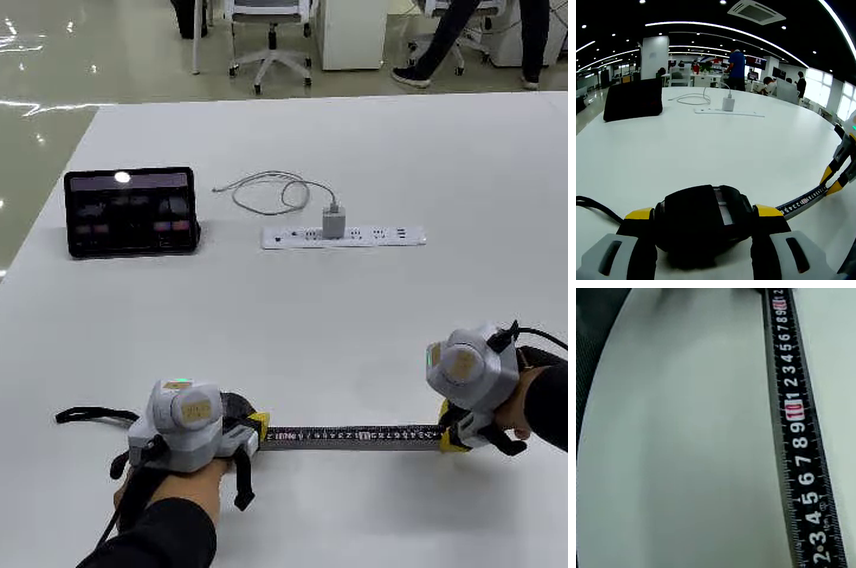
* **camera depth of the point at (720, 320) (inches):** 8.4
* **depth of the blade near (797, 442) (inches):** 5.0
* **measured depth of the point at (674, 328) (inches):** 9.2
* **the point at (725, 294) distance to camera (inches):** 9.1
